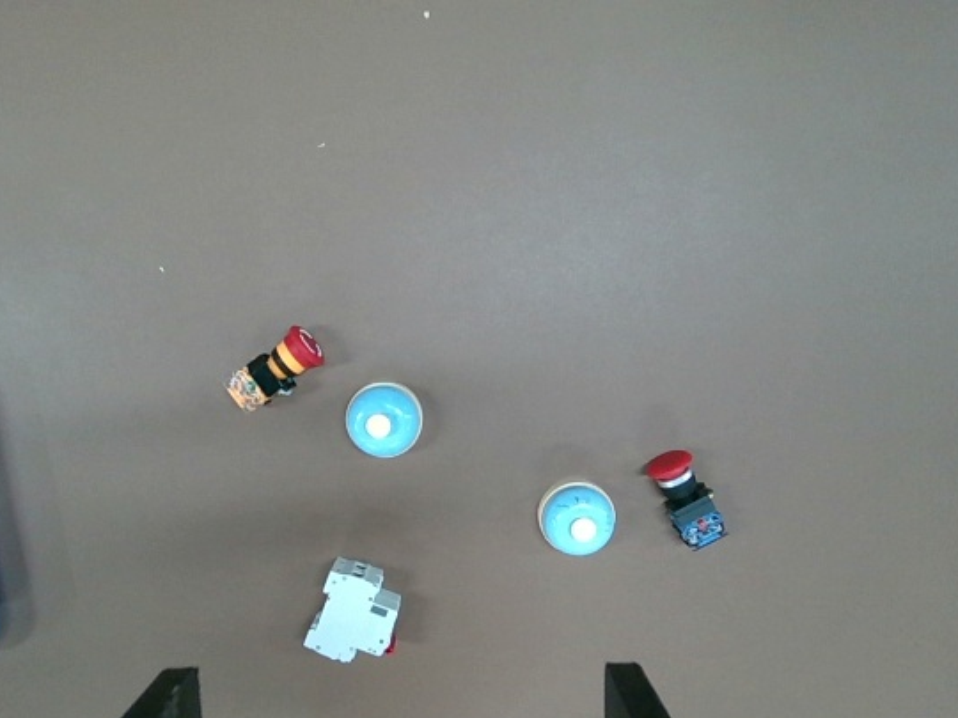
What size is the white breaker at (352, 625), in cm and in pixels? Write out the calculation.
Actual span: about 8.5 cm
Edge pixels: (340, 662), (374, 567)
Apparent span = sqrt((374 - 340)^2 + (662 - 567)^2) = 101 px
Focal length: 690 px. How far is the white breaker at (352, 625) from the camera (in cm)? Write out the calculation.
Distance = focal length * actual span / apparent span = 690 * 8.5 / 101 = 58.1 cm
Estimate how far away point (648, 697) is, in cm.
13.2
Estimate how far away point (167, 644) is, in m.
0.625
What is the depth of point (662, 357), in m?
0.569
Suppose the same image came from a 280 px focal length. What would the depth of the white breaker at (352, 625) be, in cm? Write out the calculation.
Distance = focal length * actual span / apparent span = 280 * 8.5 / 101 = 23.6 cm
